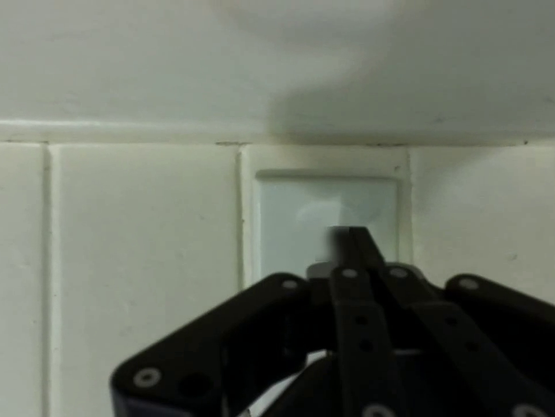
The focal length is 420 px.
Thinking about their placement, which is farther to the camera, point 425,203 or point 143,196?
point 425,203

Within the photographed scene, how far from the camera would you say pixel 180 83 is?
173mm

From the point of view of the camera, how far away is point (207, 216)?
0.191m

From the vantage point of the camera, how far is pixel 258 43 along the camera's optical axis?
18.0 cm

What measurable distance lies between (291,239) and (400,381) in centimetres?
12.0

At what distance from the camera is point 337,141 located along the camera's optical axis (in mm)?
198

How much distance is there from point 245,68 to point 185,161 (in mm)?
49

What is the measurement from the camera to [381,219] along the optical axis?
0.667 feet

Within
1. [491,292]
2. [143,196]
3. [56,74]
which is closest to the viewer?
[491,292]

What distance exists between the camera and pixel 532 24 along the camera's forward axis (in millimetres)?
205

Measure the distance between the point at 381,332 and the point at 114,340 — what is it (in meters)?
0.131

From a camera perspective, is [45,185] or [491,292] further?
[45,185]

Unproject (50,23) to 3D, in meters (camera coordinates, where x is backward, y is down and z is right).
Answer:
(-0.165, -0.072, -0.089)

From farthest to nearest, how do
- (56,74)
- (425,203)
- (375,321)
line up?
(425,203) > (56,74) > (375,321)

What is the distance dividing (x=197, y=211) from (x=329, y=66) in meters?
0.086

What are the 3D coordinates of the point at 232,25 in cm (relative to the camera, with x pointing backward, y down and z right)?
(-17.8, -7.7, -1.9)

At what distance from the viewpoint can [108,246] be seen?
0.599 ft

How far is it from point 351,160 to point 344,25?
60mm

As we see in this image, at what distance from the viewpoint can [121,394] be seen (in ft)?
0.258

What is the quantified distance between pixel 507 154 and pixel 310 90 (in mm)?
111

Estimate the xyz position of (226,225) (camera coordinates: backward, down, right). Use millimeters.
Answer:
(-192, 8, -23)

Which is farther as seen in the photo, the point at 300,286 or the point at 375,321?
the point at 300,286

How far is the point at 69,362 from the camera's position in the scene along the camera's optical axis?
6.97 inches
